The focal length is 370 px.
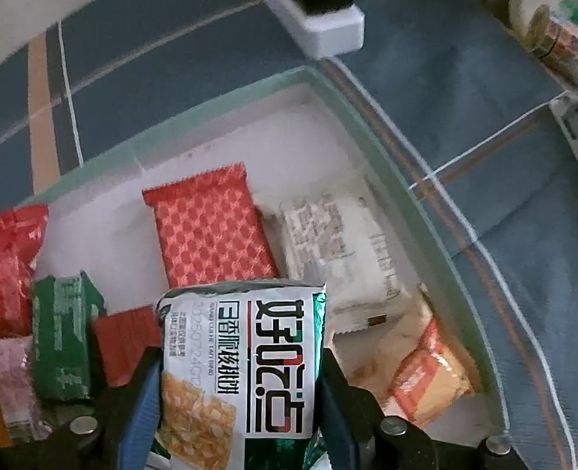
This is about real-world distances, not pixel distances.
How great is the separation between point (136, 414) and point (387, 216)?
16.5 cm

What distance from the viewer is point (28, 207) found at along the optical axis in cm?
19.3

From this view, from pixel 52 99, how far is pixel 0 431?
0.927 feet

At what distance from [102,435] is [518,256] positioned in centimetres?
22.3

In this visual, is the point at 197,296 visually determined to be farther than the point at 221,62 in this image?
No

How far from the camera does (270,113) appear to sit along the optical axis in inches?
9.04

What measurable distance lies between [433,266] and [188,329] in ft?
0.409

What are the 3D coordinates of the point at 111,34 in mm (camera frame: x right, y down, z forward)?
(-166, -203, 291)

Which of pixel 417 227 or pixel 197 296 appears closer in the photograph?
pixel 197 296

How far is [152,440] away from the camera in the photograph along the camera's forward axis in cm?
8.7

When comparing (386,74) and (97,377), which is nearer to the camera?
(97,377)

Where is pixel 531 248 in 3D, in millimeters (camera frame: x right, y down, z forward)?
(152, 5, 191)

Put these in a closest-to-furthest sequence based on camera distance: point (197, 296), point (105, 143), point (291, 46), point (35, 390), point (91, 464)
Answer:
point (91, 464) < point (197, 296) < point (35, 390) < point (105, 143) < point (291, 46)

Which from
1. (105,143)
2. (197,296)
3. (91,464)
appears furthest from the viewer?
(105,143)

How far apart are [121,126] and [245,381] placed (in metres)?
0.221

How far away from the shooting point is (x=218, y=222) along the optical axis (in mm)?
190

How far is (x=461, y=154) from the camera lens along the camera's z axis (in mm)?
215

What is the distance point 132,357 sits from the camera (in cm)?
15.7

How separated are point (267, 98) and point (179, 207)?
8.8 cm

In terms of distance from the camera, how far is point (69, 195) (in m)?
0.210

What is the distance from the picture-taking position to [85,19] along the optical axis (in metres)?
0.311

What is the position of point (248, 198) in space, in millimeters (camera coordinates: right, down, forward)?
(-22, -20, 200)

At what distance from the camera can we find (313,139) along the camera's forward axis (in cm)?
22.3
